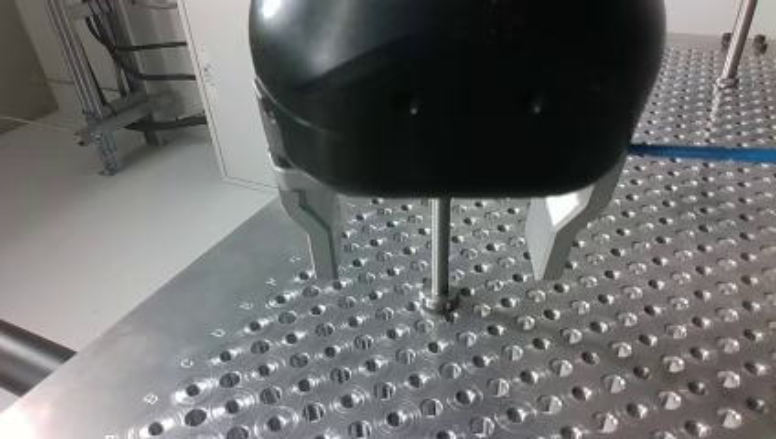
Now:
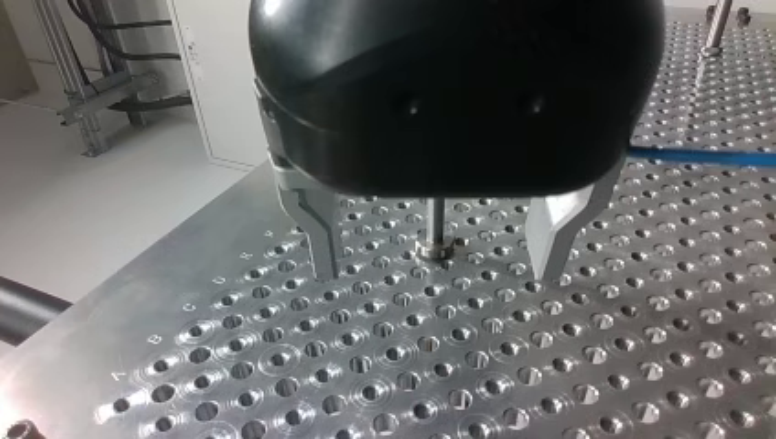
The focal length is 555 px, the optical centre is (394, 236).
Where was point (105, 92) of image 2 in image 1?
[122, 112]
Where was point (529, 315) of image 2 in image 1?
[537, 376]
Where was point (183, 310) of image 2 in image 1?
[181, 366]
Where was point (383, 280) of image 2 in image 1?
[386, 334]
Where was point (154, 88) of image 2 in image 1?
[170, 108]
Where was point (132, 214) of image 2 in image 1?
[147, 234]
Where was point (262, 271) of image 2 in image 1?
[263, 323]
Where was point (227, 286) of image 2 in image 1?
[227, 339]
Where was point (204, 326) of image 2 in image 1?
[201, 385]
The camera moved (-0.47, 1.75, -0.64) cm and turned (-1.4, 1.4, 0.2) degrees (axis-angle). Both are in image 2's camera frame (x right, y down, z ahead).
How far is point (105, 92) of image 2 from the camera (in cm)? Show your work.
Same point in image 1: (122, 112)
Lens distortion: small
Without the rotation = (122, 112) rotated by (1.4, -1.4, -0.2) degrees = (103, 97)
Disparity in y = 97 - 92 = 5 px, too small to triangulate
Estimated depth: about 178.3 cm
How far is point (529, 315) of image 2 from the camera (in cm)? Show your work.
Same point in image 1: (537, 376)
Lens distortion: small
Without the rotation = (537, 376) rotated by (1.4, -1.4, -0.2) degrees = (522, 360)
Disparity in y = 360 - 315 = 45 px
Pixels from centre = 360 - 236 = 124 px
Depth = (focal length * move down - pixels from centre * move ahead) / disparity = (555 * 1.75 - 124 * (-0.64)) / 45 = (971.25 - (-79.36)) / 45 = 1050.61 / 45 = 23.3 cm
